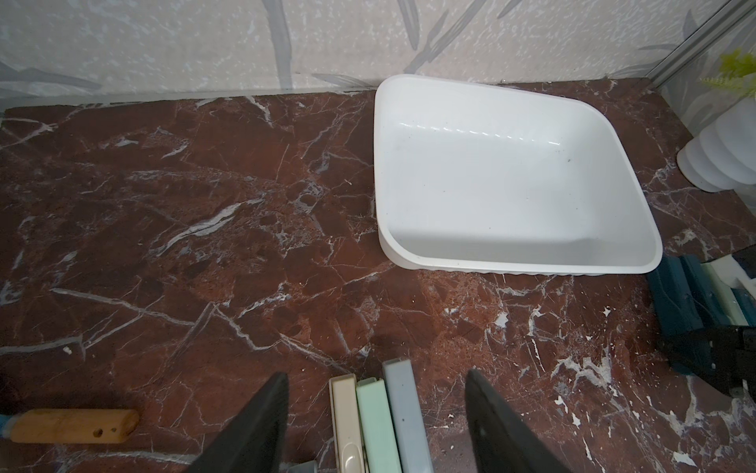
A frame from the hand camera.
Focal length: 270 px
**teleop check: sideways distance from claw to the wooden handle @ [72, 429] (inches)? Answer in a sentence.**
The lateral move that lines the hand up with the wooden handle @ [72, 429] is 9.6in left.

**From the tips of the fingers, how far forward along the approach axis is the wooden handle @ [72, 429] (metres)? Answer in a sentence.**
Only counting the approach direction, the wooden handle @ [72, 429] is forward of the fingertip plane by 0.060m.

